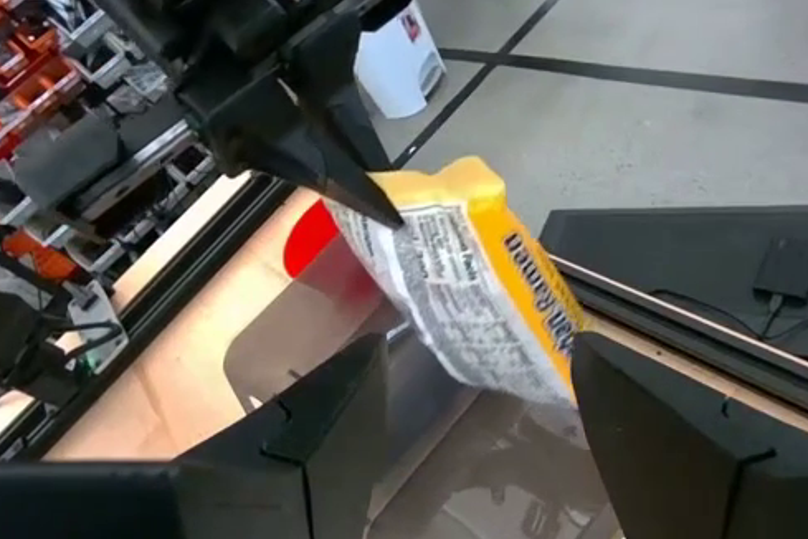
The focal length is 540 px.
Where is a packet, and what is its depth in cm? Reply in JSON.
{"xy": [483, 291], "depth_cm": 20.1}
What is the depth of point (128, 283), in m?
0.72
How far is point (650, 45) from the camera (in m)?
1.85
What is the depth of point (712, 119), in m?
1.53
